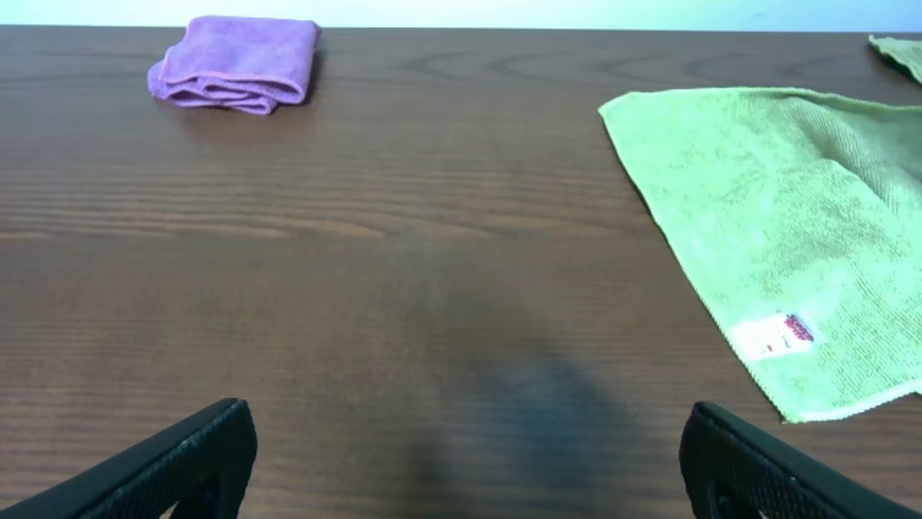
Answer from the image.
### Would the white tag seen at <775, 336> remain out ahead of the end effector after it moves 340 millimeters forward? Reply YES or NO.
NO

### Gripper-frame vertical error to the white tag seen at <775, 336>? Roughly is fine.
8 centimeters down

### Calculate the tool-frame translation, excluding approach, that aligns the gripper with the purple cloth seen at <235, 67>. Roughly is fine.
20 centimeters left, 5 centimeters up

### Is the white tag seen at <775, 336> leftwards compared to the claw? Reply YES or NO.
NO

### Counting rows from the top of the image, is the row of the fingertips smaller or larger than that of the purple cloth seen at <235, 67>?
larger

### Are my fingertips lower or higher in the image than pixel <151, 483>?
higher

